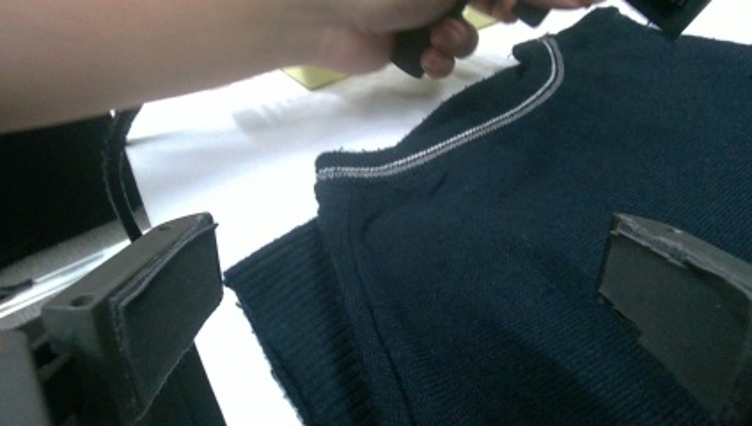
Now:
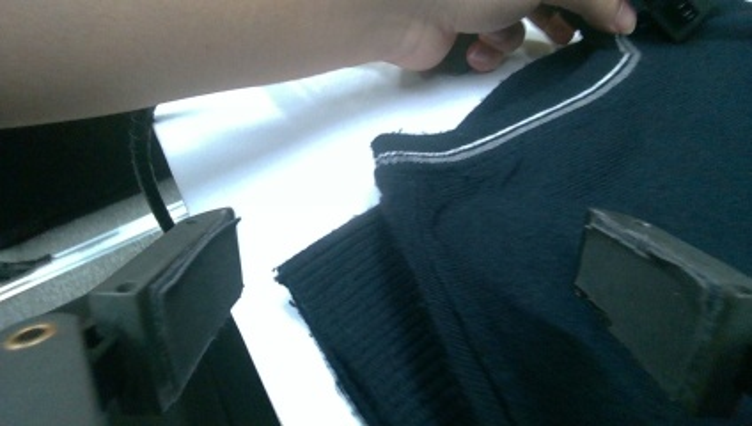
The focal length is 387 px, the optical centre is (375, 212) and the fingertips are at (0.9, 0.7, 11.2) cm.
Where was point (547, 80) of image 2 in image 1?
[480, 101]
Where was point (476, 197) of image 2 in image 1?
[402, 207]
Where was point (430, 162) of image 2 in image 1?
[364, 176]
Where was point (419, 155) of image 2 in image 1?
[355, 170]
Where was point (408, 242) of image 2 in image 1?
[337, 246]
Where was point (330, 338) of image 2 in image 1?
[267, 332]
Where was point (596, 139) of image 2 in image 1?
[514, 153]
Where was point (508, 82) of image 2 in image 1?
[447, 103]
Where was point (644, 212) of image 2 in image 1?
[550, 216]
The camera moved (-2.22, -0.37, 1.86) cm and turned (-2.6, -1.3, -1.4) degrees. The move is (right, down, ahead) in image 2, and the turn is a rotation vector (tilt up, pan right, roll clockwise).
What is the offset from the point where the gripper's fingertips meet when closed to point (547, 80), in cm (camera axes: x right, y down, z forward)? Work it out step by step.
In image 1: (480, 101)
Lens distortion: small
With the camera's turn undone = (480, 101) rotated by (2.6, 1.3, 1.4) degrees = (494, 84)
Shift in x = 494 − 547 = -53 px
Pixels from centre = 494 − 375 = 119 px
Depth = (focal length × move right − pixels from centre × move ahead) / shift = (387 × (-2.22) − 119 × 1.86) / (-53) = (-859.14 − 221.34) / (-53) = -1080.48 / (-53) = 20.4 cm
Right of the camera = (x − centre x) × depth / focal length = (547 − 375) × 20.4 / 387 = 9.1 cm
Down from the camera = (y − centre y) × depth / focal length = (80 − 212) × 20.4 / 387 = -7.0 cm
From the fingertips = (right, down, depth) − fingertips = (9.1, -7.0, 20.4) − (0.9, 0.7, 11.2) = (8.2, -7.7, 9.2) cm
Between the fingers? no
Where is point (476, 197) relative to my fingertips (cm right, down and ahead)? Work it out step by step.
In image 1: (402, 207)
Lens distortion: small
With the camera's turn undone = (402, 207) rotated by (2.6, 1.3, 1.4) degrees = (411, 190)
Shift in x = 411 − 476 = -65 px
Pixels from centre = 411 − 375 = 36 px
Depth = (focal length × move right − pixels from centre × move ahead) / shift = (387 × (-2.22) − 36 × 1.86) / (-65) = (-859.14 − 66.96) / (-65) = -926.1 / (-65) = 14.2 cm
Right of the camera = (x − centre x) × depth / focal length = (476 − 375) × 14.2 / 387 = 3.7 cm
Down from the camera = (y − centre y) × depth / focal length = (197 − 212) × 14.2 / 387 = -0.6 cm
From the fingertips = (right, down, depth) − fingertips = (3.7, -0.6, 14.2) − (0.9, 0.7, 11.2) = (2.8, -1.3, 3.0) cm
Between the fingers? no
